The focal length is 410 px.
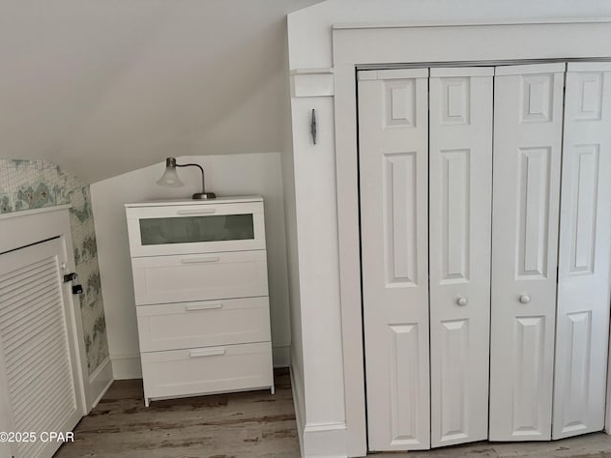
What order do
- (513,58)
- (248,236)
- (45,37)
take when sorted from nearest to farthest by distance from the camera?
(45,37)
(513,58)
(248,236)

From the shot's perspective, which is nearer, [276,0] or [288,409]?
[276,0]

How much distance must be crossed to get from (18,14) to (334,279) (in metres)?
1.45

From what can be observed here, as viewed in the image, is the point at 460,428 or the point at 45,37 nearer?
the point at 45,37

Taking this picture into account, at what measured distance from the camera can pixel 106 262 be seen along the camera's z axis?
109 inches

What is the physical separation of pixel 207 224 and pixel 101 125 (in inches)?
29.8

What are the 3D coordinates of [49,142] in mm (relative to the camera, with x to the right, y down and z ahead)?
(-1256, -425, 2009)

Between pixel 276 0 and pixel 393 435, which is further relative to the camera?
pixel 393 435

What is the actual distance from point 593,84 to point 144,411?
2876 millimetres

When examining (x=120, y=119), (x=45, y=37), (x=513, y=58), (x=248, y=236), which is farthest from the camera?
(x=248, y=236)

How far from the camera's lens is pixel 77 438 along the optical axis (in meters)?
2.19

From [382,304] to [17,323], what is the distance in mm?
1633

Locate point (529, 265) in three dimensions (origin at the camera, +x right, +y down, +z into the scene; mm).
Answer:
(1018, 165, 1855)

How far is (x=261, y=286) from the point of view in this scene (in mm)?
2462

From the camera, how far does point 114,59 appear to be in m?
1.61

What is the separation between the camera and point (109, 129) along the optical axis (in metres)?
2.11

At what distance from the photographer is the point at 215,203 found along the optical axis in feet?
7.80

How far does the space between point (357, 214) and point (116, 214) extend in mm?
1766

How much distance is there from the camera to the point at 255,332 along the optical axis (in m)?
2.49

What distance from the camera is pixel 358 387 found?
1.87 m

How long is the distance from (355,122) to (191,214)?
3.75 feet

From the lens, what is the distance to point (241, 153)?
2.72 metres

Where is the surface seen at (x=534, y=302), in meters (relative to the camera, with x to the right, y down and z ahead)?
(1.05, 0.34, 1.88)
